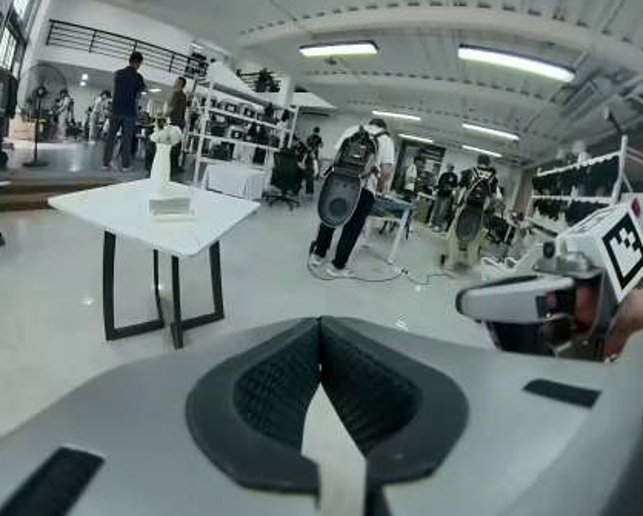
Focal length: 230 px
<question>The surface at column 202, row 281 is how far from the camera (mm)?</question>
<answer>1680</answer>
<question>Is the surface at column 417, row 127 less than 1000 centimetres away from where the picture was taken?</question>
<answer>Yes.</answer>
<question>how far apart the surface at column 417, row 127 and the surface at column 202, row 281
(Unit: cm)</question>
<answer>564</answer>
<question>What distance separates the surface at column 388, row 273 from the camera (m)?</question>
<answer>2.65</answer>
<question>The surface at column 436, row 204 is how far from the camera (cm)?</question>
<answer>523</answer>
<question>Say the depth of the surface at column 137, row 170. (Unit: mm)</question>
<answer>2849</answer>
